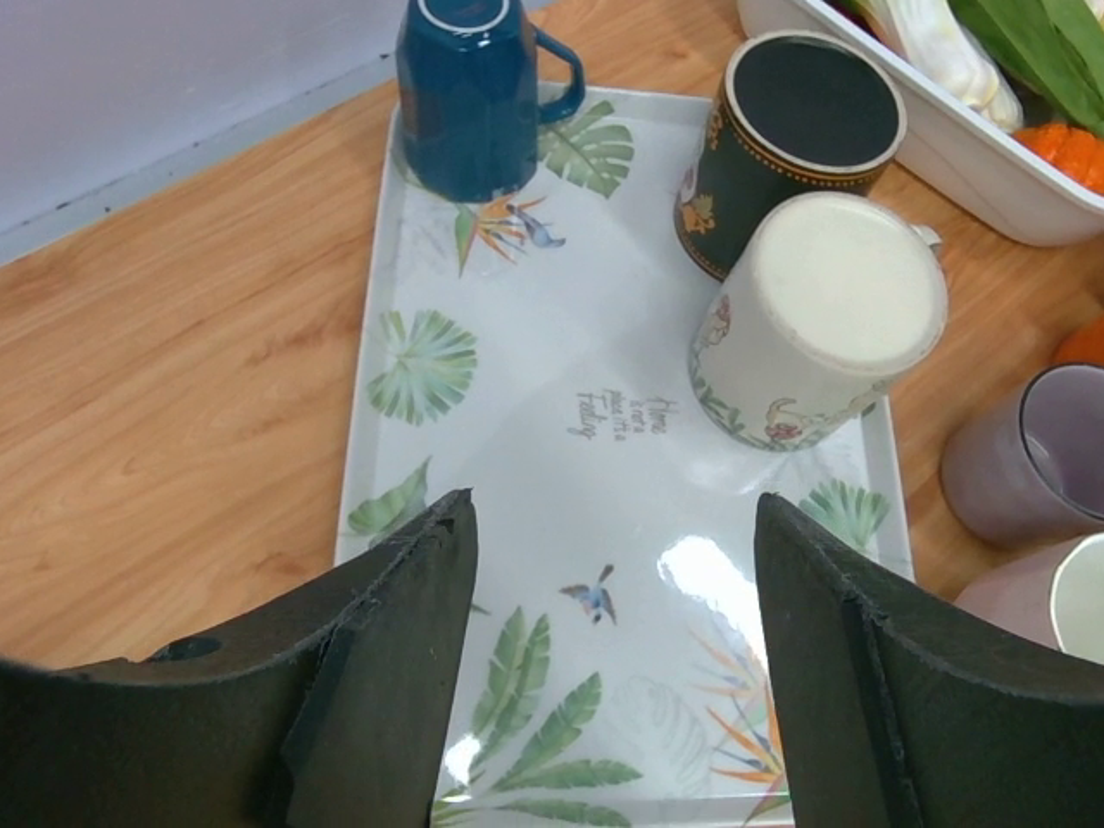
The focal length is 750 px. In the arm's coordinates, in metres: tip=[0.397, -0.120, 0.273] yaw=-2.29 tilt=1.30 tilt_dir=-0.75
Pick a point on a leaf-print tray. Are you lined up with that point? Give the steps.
Leaf-print tray: pixel (539, 292)
Spot straight below the gripper: (562, 652)
Gap right in the image ≈ -0.023 m
Gap up in the image ≈ 0.208 m
Image right, in the arm's axes = (cos(yaw), sin(yaw)) = (cos(-2.29), sin(-2.29)) = (-0.659, -0.752)
Image up, in the arm's axes = (-sin(yaw), cos(yaw)) = (0.752, -0.659)
Move = gap right × image right + gap up × image up = -0.023 × (-0.659, -0.752) + 0.208 × (0.752, -0.659) = (0.172, -0.120) m
New position = tip + move = (0.397, -0.120) + (0.172, -0.120) = (0.569, -0.240) m
Length of the move = √(0.172² + (-0.120)²) = 0.210 m
Lined up (within 0.02 m)? 0.210 ≥ 0.02, so no
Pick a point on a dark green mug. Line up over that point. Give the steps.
Dark green mug: pixel (808, 112)
Spot straight below the gripper: (562, 652)
Gap right in the image ≈ 0.114 m
Gap up in the image ≈ 0.260 m
Image right, in the arm's axes = (cos(yaw), sin(yaw)) = (cos(-2.29), sin(-2.29)) = (-0.659, -0.752)
Image up, in the arm's axes = (-sin(yaw), cos(yaw)) = (0.752, -0.659)
Move = gap right × image right + gap up × image up = 0.114 × (-0.659, -0.752) + 0.260 × (0.752, -0.659) = (0.120, -0.257) m
New position = tip + move = (0.397, -0.120) + (0.120, -0.257) = (0.517, -0.377) m
Length of the move = √(0.120² + (-0.257)²) = 0.284 m
Lined up before moving (within 0.02 m)? 0.284 ≥ 0.02, so no
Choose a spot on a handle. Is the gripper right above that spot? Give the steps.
Handle: pixel (559, 107)
Spot straight below the gripper: (562, 652)
Gap right in the image ≈ -0.017 m
Gap up in the image ≈ 0.341 m
Image right, in the arm's axes = (cos(yaw), sin(yaw)) = (cos(-2.29), sin(-2.29)) = (-0.659, -0.752)
Image up, in the arm's axes = (-sin(yaw), cos(yaw)) = (0.752, -0.659)
Move = gap right × image right + gap up × image up = -0.017 × (-0.659, -0.752) + 0.341 × (0.752, -0.659) = (0.268, -0.212) m
New position = tip + move = (0.397, -0.120) + (0.268, -0.212) = (0.665, -0.332) m
Length of the move = √(0.268² + (-0.212)²) = 0.342 m
Lined up (within 0.02 m)? 0.342 ≥ 0.02, so no
